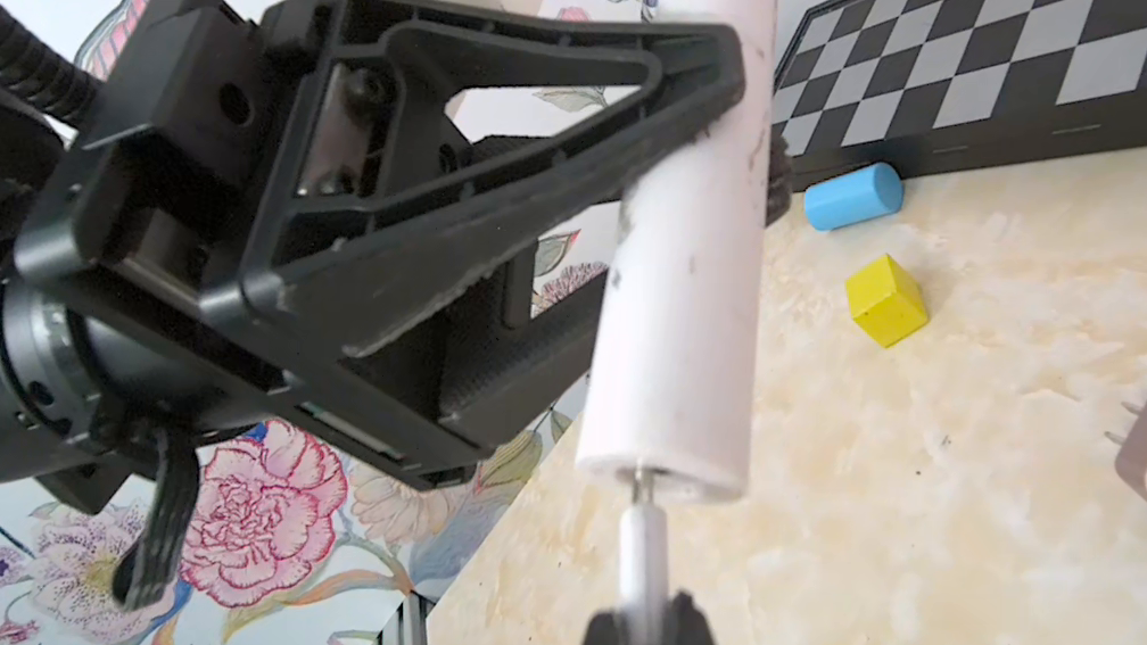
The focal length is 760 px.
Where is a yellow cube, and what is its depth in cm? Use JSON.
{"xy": [885, 292], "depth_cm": 39.6}
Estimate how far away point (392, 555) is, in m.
0.68
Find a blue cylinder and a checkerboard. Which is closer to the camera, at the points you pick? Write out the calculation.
Blue cylinder: pixel (855, 197), depth ≈ 47.2 cm
Checkerboard: pixel (1051, 41), depth ≈ 39.5 cm
Compare the depths: 39.5 < 47.2
Answer: checkerboard
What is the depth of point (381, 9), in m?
0.14
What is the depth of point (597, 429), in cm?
10.1
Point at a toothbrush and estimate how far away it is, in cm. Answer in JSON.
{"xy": [665, 439], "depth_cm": 9.7}
